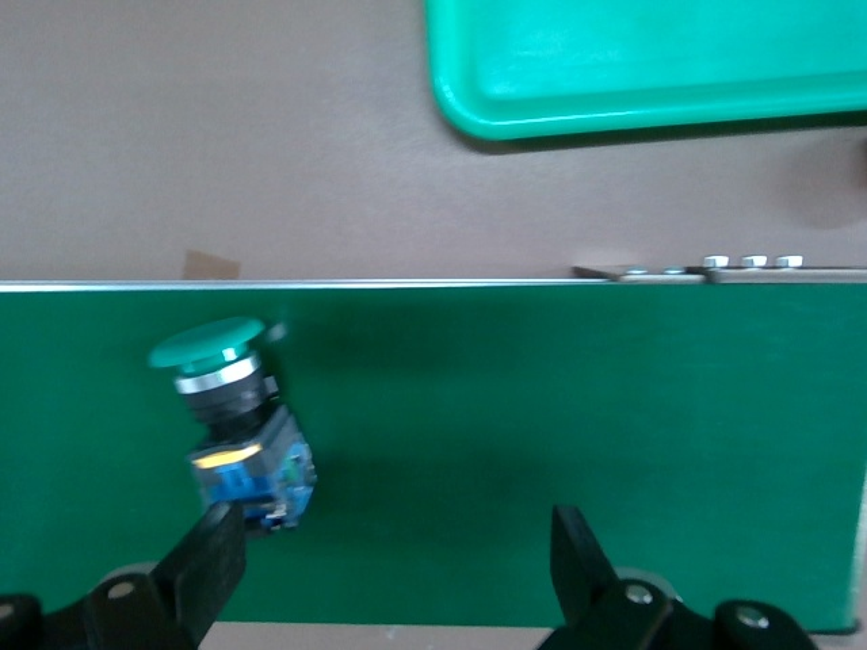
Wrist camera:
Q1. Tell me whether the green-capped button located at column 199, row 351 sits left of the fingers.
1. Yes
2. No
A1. 1. Yes

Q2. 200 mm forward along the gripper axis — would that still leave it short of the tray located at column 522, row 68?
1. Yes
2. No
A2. 2. No

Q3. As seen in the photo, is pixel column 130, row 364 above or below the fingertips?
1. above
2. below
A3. 1. above

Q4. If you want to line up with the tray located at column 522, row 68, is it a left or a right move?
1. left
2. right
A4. 2. right

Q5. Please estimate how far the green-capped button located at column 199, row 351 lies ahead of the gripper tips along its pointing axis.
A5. 2.4 cm

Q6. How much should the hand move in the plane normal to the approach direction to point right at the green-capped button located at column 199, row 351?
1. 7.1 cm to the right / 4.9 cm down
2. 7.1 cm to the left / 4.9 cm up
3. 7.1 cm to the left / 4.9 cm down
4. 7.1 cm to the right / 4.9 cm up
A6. 2. 7.1 cm to the left / 4.9 cm up

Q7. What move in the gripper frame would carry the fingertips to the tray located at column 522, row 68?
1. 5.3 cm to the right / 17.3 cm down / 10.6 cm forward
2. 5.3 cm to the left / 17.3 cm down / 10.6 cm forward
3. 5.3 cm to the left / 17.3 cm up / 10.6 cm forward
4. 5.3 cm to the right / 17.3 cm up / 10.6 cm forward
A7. 4. 5.3 cm to the right / 17.3 cm up / 10.6 cm forward

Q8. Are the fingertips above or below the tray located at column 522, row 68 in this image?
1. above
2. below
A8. 2. below

